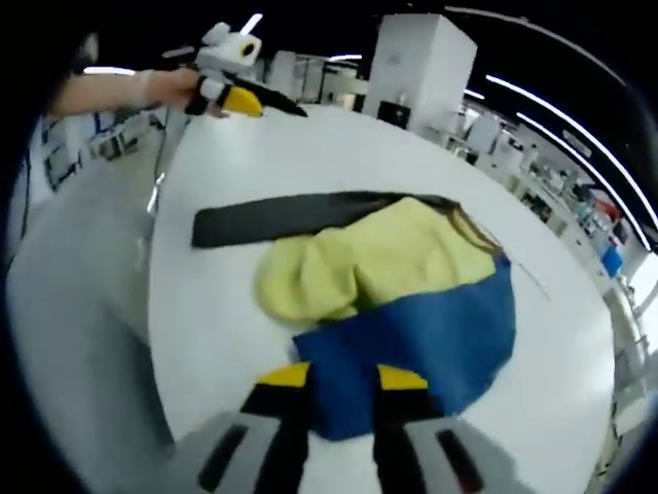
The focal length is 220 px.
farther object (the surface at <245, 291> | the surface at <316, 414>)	surface at <245, 291>
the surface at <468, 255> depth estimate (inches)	11.8
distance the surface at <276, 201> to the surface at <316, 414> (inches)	11.4
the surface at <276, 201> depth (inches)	12.4
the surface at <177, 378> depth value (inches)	4.9
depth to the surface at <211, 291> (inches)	7.5
